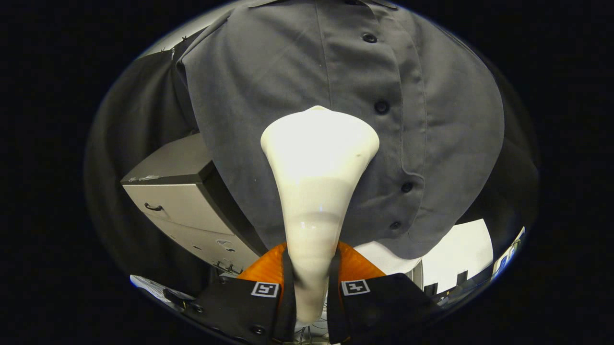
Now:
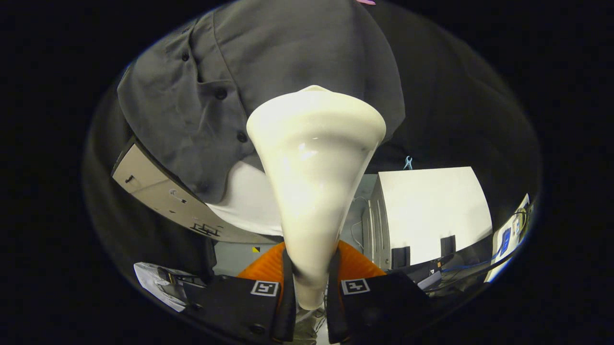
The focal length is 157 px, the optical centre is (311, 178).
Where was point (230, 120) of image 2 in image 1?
[398, 203]
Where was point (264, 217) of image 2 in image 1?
hidden
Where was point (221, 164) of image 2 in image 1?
[354, 235]
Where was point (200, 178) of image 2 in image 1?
hidden
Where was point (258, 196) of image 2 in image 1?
hidden
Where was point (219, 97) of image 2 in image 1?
[404, 181]
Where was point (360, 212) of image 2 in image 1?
hidden
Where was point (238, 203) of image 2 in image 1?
hidden
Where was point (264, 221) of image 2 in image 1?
hidden
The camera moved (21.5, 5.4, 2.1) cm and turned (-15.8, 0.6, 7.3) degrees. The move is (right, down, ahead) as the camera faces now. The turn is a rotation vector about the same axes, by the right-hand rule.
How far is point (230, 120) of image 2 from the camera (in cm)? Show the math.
Match in image 1: (398, 203)
Lens distortion: too large to triangulate
Estimated depth ≈ 16.5 cm
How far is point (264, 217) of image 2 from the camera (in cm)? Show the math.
Match in image 1: hidden, so can't triangulate
Estimated depth ≈ 33.2 cm
